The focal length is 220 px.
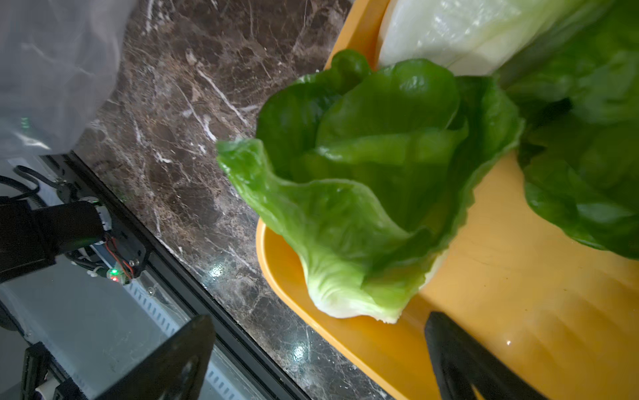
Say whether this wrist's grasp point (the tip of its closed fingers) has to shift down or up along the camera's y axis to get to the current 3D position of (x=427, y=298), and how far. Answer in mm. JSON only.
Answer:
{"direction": "down", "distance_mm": 38}

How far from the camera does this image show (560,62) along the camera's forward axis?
96 millimetres

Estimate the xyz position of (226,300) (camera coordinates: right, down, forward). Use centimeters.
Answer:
(-12.6, 13.0, 30.6)

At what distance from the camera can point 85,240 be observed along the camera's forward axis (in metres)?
0.32

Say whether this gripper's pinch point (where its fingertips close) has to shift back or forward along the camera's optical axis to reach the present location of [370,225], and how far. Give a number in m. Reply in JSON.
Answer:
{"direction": "back", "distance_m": 0.026}

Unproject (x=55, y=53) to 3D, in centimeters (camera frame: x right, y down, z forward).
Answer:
(-37.7, -19.4, 32.0)

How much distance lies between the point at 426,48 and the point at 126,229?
41.5 centimetres

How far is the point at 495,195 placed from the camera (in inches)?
6.97

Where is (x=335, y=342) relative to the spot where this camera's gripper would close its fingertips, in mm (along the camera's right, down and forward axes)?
(13, 52, 75)

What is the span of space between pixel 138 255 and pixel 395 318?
36.9 centimetres

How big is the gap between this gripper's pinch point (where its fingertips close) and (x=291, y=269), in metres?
0.10

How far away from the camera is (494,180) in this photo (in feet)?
0.58

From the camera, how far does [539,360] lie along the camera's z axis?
0.17m

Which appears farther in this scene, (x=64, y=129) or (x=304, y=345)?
(x=64, y=129)

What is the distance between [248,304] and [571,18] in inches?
13.67

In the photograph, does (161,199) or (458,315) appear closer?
(458,315)

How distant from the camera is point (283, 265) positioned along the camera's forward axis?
18.9 cm

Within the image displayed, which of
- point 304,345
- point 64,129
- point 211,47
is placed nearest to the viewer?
point 211,47

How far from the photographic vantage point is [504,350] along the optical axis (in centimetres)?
19.3

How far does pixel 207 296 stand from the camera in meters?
0.32

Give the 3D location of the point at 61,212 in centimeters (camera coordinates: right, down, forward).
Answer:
(-34.8, 1.7, 30.1)

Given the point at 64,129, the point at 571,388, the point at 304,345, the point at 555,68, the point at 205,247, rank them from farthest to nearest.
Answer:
1. the point at 64,129
2. the point at 205,247
3. the point at 304,345
4. the point at 571,388
5. the point at 555,68

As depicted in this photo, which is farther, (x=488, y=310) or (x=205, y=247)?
(x=205, y=247)

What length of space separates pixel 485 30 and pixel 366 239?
4.23 inches

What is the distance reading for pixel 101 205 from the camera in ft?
1.09

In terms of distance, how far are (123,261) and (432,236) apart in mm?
425

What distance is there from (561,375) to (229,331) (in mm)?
341
